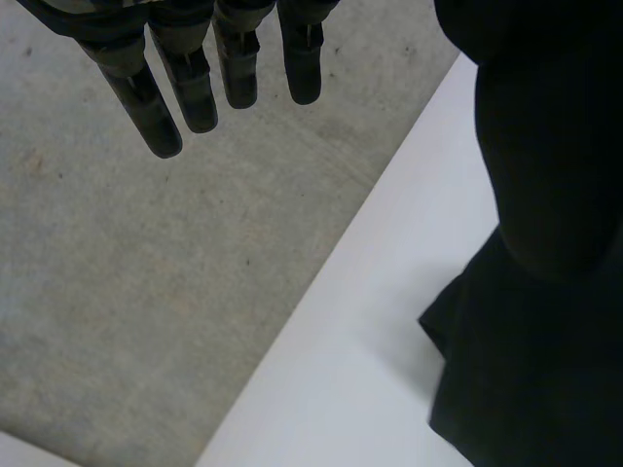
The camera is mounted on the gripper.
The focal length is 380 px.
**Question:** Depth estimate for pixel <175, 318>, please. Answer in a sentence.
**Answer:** Pixel <175, 318> lies at roughly 21.7 inches from the camera.

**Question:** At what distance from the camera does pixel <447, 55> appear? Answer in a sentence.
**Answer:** The picture puts pixel <447, 55> at a depth of 24.7 inches.

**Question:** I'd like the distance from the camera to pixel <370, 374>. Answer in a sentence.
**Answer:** In camera coordinates, pixel <370, 374> has a depth of 12.2 inches.

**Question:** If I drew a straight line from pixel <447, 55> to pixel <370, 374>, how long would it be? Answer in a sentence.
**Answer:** Between pixel <447, 55> and pixel <370, 374>, the distance is 21.6 inches.

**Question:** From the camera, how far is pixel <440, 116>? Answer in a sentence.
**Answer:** From the viewpoint of this photo, pixel <440, 116> is 20.9 inches away.

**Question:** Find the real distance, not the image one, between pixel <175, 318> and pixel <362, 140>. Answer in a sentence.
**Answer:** The distance from pixel <175, 318> to pixel <362, 140> is 15.4 inches.

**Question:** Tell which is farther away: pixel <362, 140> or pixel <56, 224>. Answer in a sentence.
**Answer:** When pixel <362, 140> and pixel <56, 224> are compared by camera distance, the farther is pixel <362, 140>.

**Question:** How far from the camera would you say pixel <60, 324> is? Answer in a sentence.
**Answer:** Pixel <60, 324> lies at roughly 20.3 inches from the camera.

